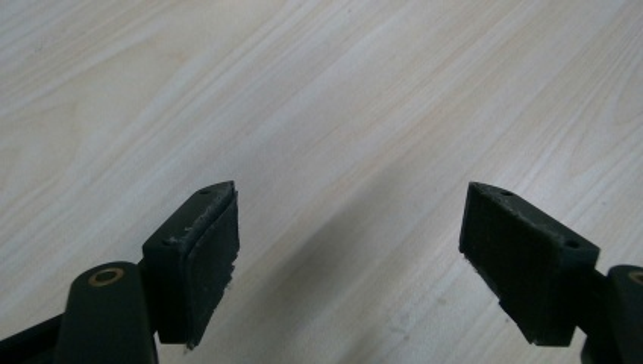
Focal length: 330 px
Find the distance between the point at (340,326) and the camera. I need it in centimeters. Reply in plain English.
The distance from the camera to the point at (340,326) is 13.7 centimeters.
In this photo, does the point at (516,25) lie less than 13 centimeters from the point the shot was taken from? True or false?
False
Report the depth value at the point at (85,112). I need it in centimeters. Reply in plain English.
The distance between the lens and the point at (85,112) is 14.8 centimeters.
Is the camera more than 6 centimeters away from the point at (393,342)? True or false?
True
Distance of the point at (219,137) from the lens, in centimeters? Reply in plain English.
The distance from the camera to the point at (219,137) is 15.0 centimeters.
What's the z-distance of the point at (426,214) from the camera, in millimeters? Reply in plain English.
Along the camera's viewing axis, the point at (426,214) is 149 millimeters out.
